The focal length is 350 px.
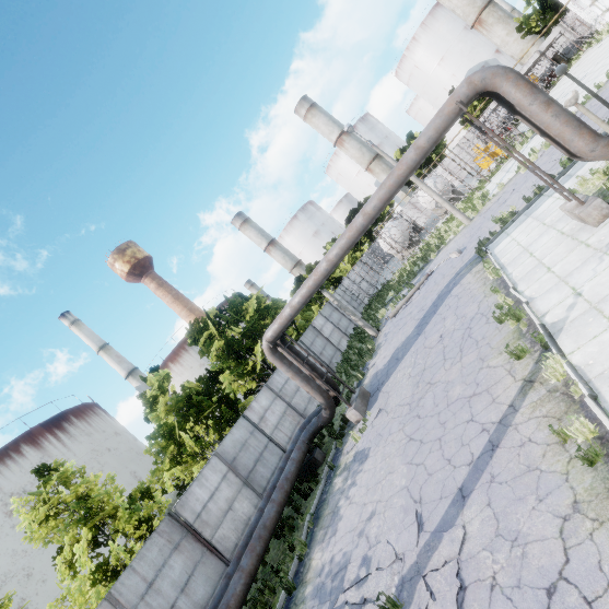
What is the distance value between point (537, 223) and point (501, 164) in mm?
18832

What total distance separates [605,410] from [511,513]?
219 centimetres

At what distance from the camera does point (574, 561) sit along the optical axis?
449 centimetres

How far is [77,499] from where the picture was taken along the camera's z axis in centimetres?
1319

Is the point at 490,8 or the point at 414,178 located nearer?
the point at 414,178

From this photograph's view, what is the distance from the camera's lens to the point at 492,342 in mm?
10098

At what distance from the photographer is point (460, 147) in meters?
46.3

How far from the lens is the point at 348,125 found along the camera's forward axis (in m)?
22.5

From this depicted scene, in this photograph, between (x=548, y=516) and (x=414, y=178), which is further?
(x=414, y=178)

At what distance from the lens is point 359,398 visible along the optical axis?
15.1 metres

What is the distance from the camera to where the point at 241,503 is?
47.1 feet

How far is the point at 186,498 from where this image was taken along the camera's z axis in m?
13.1

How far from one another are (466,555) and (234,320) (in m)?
19.9

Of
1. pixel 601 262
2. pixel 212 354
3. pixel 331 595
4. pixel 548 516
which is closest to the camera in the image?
pixel 548 516

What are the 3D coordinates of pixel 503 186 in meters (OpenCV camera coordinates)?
(12.95, -7.69, 23.48)

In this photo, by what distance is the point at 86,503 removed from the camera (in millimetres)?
12957

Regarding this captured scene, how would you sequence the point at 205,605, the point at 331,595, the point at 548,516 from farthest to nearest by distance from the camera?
the point at 205,605 > the point at 331,595 > the point at 548,516

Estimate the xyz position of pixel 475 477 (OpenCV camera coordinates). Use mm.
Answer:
(3305, 3369, 6920)

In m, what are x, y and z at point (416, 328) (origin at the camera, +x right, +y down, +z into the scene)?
(5.40, 1.19, 17.27)

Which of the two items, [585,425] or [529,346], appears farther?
[529,346]

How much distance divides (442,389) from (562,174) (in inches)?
450

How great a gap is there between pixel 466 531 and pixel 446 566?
661 millimetres

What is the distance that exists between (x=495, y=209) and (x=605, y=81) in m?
9.07
